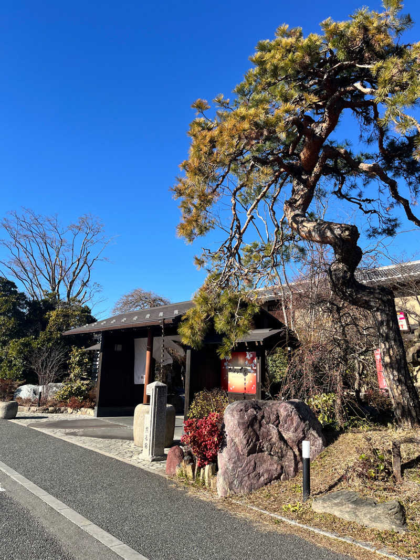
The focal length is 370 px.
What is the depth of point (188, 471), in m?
6.09
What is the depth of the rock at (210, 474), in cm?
580.9
